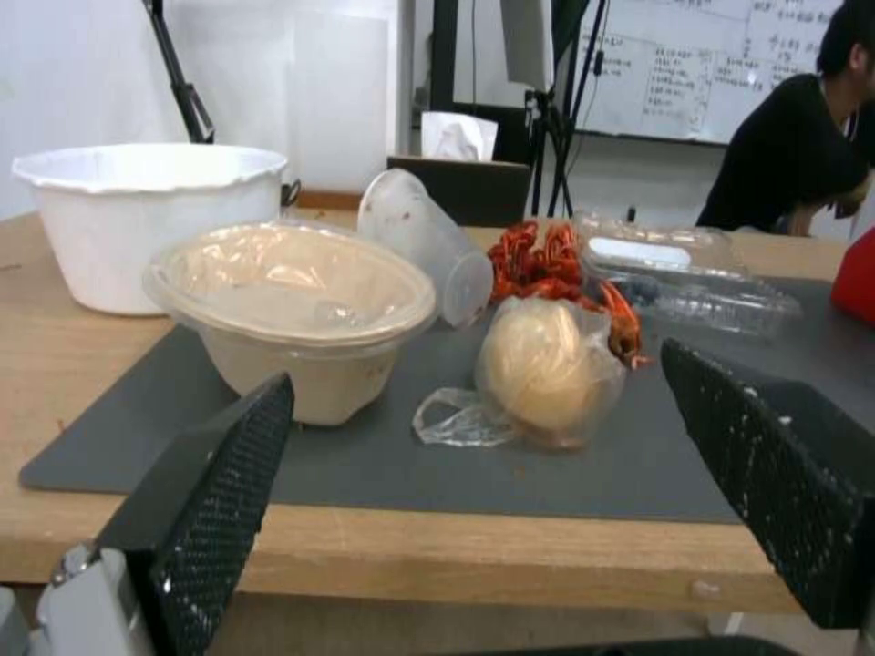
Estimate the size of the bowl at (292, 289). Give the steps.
Real size ≈ 13.2 cm
Edges: (226, 381), (337, 229)
Size in the image = √((337 − 226)² + (381 − 229)²) = 188 px
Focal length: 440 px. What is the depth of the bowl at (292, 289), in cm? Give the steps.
Depth = focal length × real size / size in the image = 440 × 13.2 / 188 = 30.9 cm
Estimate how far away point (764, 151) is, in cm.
157.3
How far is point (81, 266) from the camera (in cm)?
36.1
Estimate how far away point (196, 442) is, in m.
0.087
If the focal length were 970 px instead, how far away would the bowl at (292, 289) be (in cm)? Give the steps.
Depth = focal length × real size / size in the image = 970 × 13.2 / 188 = 68.1 cm
